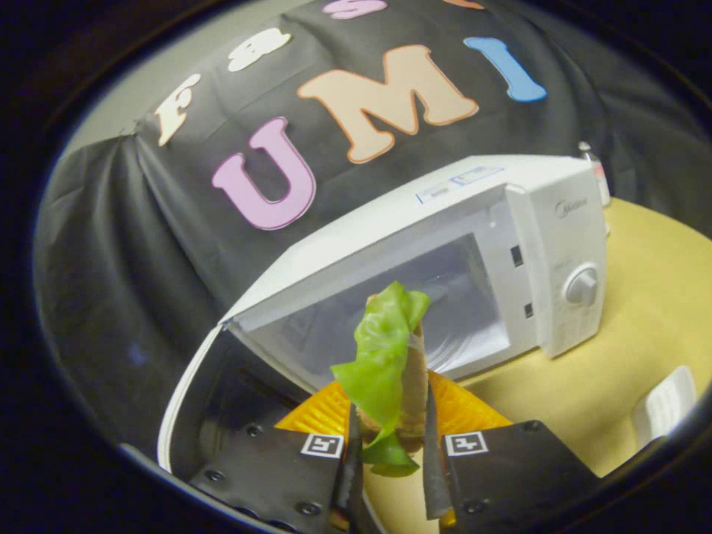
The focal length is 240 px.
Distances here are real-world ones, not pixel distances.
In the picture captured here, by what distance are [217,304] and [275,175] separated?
0.576 m

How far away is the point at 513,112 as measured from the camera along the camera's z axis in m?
0.381

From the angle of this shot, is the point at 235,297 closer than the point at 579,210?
No

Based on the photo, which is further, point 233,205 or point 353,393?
point 233,205

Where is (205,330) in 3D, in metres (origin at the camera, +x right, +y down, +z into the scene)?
(-0.599, 0.269, 0.762)

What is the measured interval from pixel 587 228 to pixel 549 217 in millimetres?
49

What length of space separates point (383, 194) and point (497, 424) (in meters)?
0.560

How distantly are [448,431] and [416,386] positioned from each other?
3.6cm

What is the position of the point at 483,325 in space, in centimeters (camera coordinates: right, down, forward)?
(17.4, 9.2, 28.5)

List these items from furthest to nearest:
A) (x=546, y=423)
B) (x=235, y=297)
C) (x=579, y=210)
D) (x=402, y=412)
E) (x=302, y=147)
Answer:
(x=235, y=297), (x=302, y=147), (x=546, y=423), (x=579, y=210), (x=402, y=412)

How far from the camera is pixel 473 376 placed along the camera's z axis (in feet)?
0.895

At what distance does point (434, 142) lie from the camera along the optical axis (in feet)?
1.538

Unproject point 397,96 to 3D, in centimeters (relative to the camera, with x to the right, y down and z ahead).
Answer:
(7.8, -45.9, 41.7)

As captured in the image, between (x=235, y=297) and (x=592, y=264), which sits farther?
(x=235, y=297)

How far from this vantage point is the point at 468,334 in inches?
11.36

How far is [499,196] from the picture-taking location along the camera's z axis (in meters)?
0.154

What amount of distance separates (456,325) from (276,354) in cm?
25.5

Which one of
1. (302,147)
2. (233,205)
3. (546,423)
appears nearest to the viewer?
(546,423)

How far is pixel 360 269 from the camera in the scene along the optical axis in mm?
199

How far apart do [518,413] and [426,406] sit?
0.733 feet

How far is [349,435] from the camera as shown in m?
0.070

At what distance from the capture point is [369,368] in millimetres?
103

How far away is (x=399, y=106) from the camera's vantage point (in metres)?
0.430
